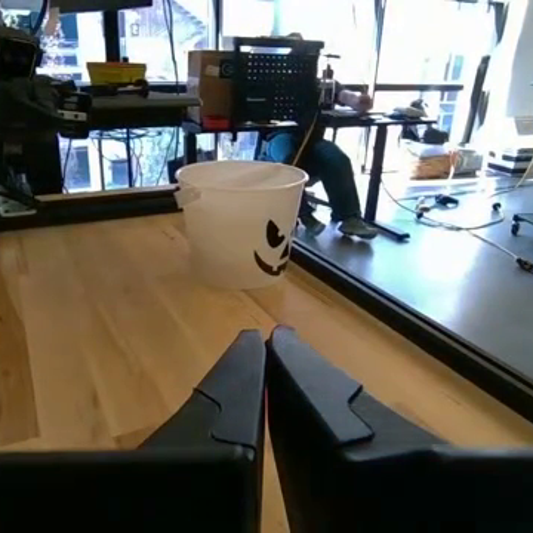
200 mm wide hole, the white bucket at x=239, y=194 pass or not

Yep.

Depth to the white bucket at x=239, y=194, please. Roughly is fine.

48 cm from the camera.

